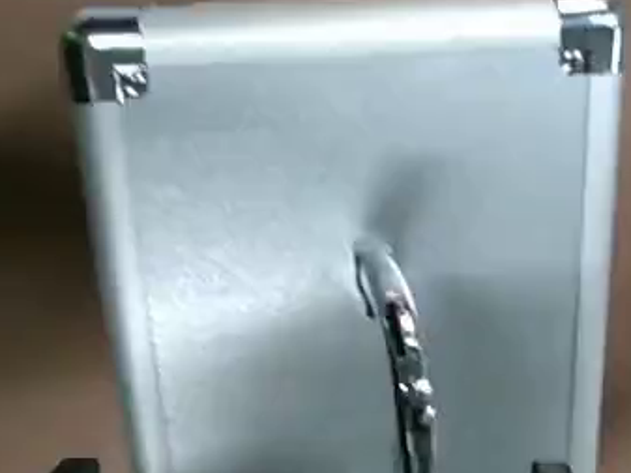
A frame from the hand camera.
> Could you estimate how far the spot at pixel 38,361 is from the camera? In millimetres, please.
approximately 381 millimetres
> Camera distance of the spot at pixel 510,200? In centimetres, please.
approximately 21 centimetres
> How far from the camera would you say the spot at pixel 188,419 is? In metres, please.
approximately 0.22 metres
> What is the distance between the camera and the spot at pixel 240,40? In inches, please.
approximately 8 inches
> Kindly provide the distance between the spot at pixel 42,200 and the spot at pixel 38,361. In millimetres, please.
approximately 86 millimetres
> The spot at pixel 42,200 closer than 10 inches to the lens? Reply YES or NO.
NO
